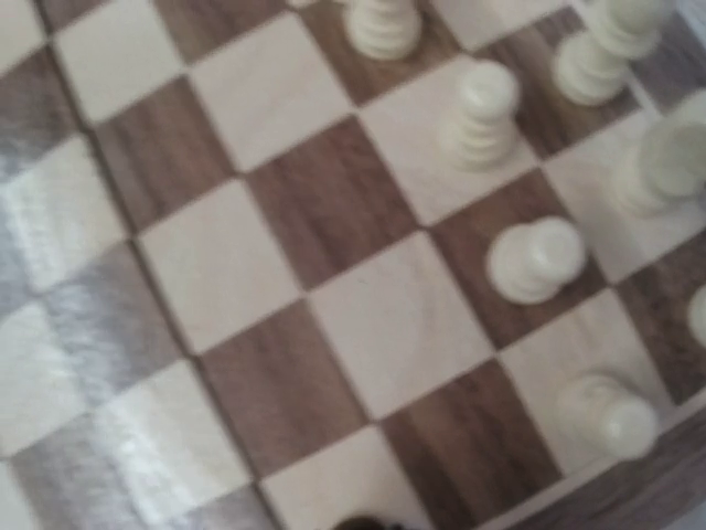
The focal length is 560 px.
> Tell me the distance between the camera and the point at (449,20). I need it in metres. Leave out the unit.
0.125
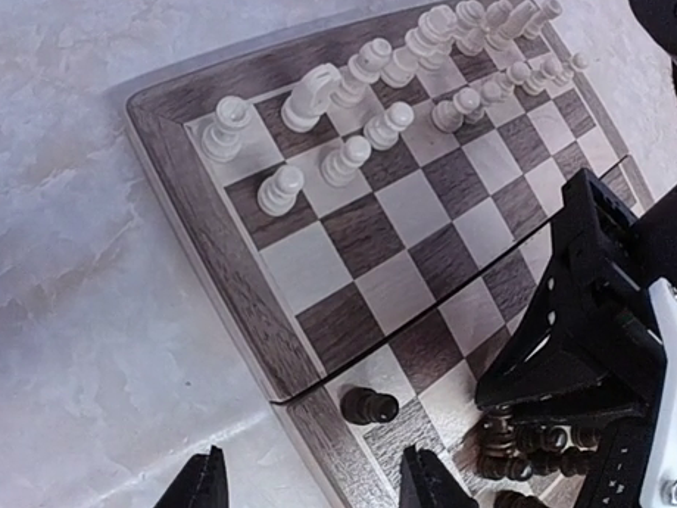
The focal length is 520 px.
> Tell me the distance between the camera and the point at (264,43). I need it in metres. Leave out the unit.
0.261
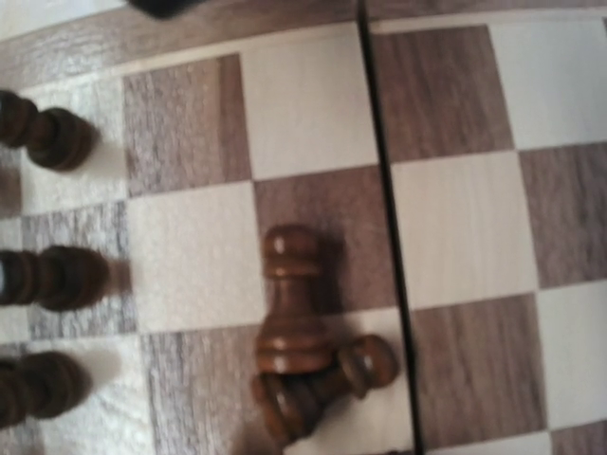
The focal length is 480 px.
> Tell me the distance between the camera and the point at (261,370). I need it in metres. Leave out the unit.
0.089
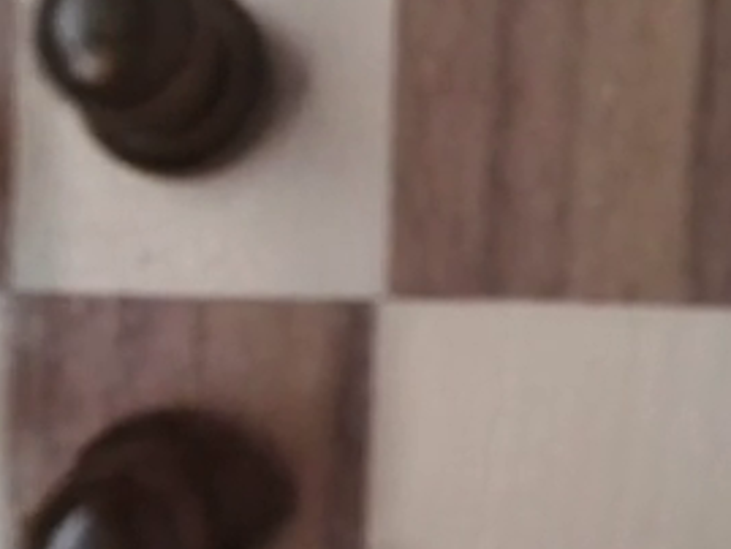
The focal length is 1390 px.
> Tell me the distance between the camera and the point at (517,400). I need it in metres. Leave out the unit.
0.108
